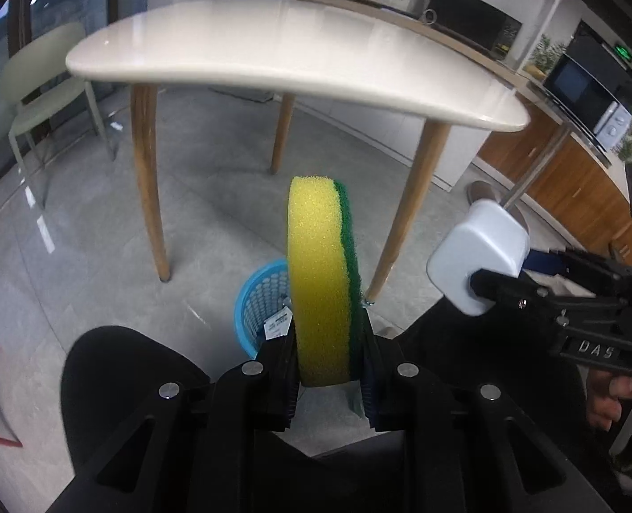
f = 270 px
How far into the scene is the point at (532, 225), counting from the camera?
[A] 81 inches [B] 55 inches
[B] 55 inches
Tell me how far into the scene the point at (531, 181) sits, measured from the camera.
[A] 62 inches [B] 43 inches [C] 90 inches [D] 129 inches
[B] 43 inches
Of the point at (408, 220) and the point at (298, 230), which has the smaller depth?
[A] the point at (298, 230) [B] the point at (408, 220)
[A] the point at (298, 230)
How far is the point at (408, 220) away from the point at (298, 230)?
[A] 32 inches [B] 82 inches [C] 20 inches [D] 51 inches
[C] 20 inches
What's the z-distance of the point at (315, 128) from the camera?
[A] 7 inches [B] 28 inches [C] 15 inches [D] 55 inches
[D] 55 inches
